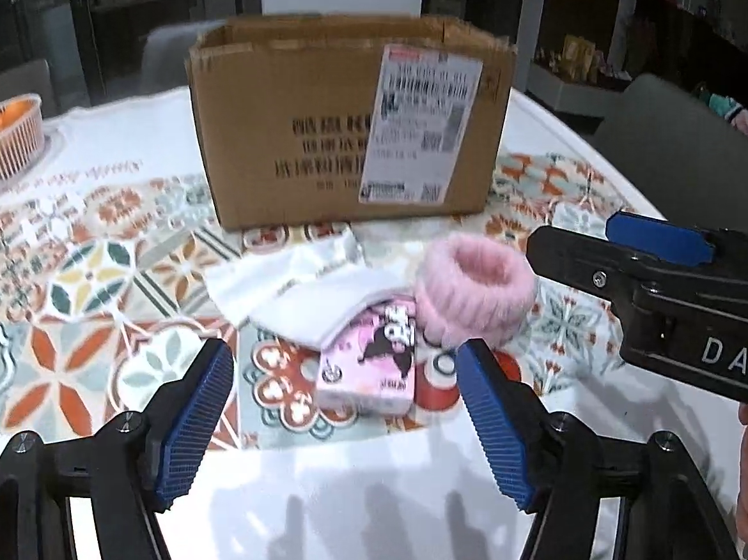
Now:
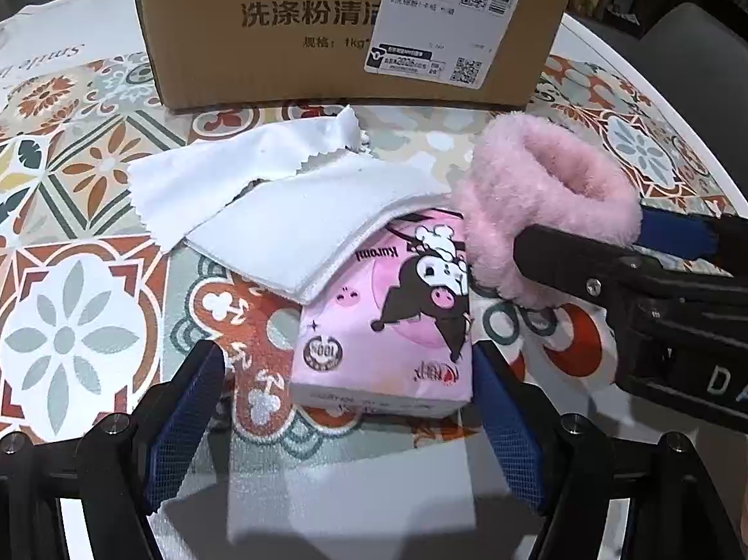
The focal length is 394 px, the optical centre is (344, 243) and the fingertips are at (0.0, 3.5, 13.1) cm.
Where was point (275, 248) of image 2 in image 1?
[304, 321]
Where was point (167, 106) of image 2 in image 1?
[223, 226]
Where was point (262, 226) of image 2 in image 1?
[296, 310]
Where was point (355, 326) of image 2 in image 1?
[349, 361]
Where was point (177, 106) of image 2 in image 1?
[231, 226]
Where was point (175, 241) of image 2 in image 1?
[241, 320]
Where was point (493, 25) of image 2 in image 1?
[446, 160]
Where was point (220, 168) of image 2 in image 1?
[268, 275]
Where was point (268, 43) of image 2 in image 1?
[293, 188]
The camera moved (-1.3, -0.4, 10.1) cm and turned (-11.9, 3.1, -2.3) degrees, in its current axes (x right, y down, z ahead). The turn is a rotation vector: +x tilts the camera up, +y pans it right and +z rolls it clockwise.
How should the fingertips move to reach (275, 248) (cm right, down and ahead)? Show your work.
Same point in image 1: (304, 321)
Lens distortion: too large to triangulate
Depth ≈ 12.8 cm
Right of the camera = (x - centre x) · depth / focal length = (275 - 344) · 12.8 / 394 = -2.2 cm
Down from the camera = (y - centre y) · depth / focal length = (248 - 243) · 12.8 / 394 = 0.2 cm
From the fingertips = (right, down, depth) - fingertips = (-2.2, 0.2, 12.8) - (0.0, 3.5, 13.1) = (-2.2, -3.3, -0.3) cm
If I closed now, would that point be between the fingertips? no
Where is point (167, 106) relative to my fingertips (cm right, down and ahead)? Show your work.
Same point in image 1: (223, 226)
Lens distortion: too large to triangulate
Depth ≈ 19.8 cm
Right of the camera ≈ -10.1 cm
Down from the camera ≈ -7.8 cm
From the fingertips = (right, down, depth) - fingertips = (-10.1, -7.8, 19.8) - (0.0, 3.5, 13.1) = (-10.1, -11.3, 6.7) cm
If I closed now, would that point be between the fingertips? no
